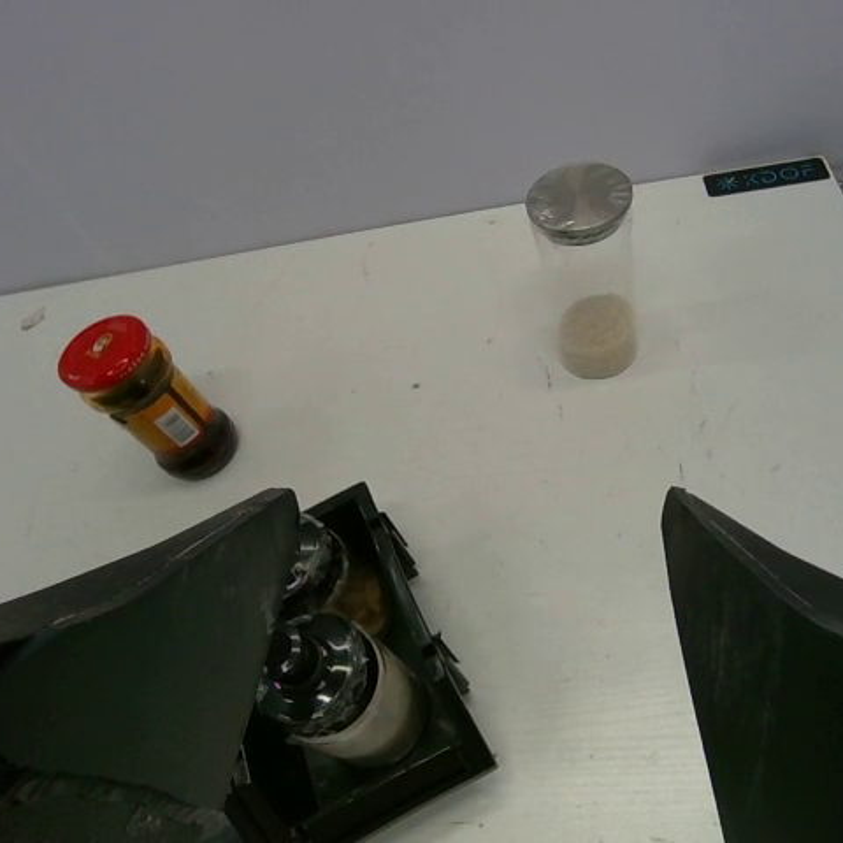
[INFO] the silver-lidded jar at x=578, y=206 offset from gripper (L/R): 2.0in right
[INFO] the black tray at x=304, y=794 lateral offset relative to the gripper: 4.3in left
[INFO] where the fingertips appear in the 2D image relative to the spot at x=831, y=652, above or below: above
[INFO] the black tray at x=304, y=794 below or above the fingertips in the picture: below
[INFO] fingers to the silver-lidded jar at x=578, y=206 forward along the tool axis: 11.9in
